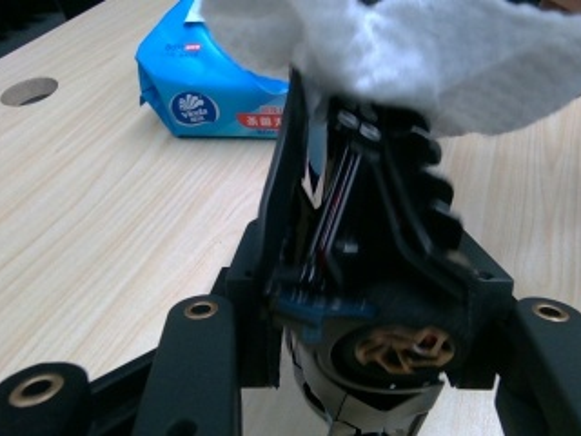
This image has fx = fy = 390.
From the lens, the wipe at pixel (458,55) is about 64 mm away.
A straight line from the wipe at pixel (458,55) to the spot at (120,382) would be 78 mm long.
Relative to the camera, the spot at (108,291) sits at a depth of 229 mm.
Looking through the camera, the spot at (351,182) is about 70 mm away.
